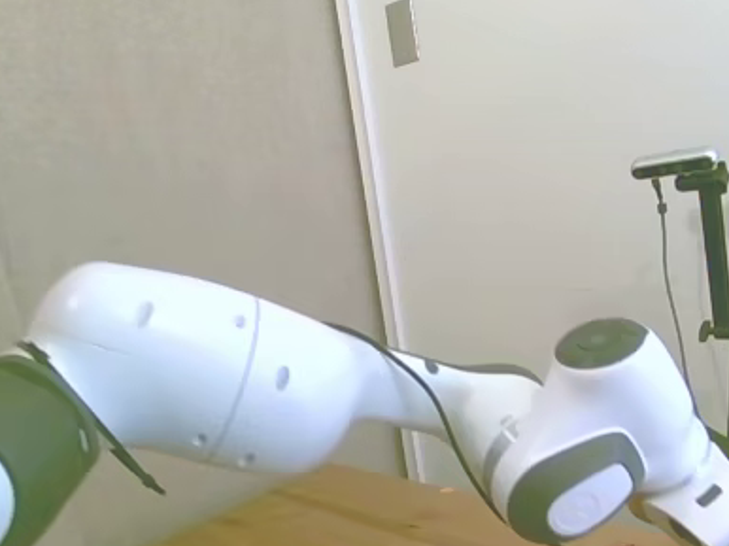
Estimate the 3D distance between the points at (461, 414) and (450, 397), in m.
0.017
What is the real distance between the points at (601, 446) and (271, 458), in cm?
23.1
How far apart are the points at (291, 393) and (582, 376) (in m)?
0.210
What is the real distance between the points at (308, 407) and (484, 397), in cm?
20.6
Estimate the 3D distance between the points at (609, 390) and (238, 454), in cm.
25.7
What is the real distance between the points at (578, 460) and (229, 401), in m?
0.244
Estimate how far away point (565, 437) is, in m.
0.538
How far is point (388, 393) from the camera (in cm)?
58.9
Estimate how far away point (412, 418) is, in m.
0.613
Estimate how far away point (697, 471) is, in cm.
58.7
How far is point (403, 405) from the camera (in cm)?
60.2
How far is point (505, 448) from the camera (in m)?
0.557
